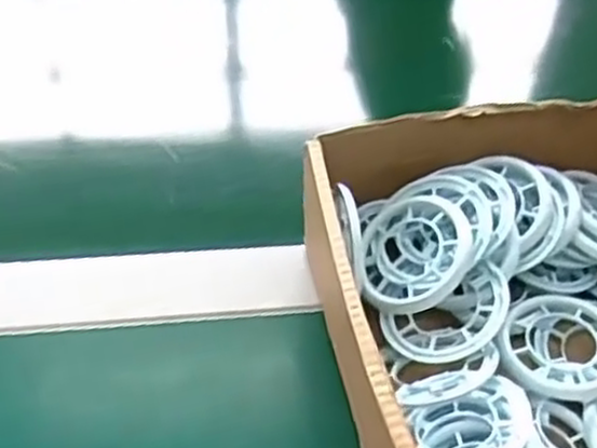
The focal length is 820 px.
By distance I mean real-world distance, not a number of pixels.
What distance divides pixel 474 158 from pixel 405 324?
0.306 ft

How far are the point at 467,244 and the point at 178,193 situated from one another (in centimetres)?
16.6

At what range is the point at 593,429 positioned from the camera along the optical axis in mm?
336

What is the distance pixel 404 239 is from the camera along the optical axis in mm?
380

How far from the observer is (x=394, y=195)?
39.1 cm

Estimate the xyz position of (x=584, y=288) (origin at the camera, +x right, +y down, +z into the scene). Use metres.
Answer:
(0.141, 0.032, 0.391)

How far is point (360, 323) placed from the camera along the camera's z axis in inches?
11.72

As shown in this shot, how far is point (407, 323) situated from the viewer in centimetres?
36.5

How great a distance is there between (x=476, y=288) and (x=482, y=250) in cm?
1.7

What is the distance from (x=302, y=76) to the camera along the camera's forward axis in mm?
1225

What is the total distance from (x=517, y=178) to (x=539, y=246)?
0.039 m

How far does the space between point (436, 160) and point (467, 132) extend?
0.066 ft

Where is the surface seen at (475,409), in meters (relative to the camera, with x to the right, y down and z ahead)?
(0.072, 0.075, 0.326)

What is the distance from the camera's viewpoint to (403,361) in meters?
0.354

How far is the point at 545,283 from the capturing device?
0.381 metres

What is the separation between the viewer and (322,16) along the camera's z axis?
3.940ft

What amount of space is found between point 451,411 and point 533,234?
3.69 inches

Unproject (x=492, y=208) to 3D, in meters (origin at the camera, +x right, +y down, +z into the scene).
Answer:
(0.089, -0.007, 0.368)
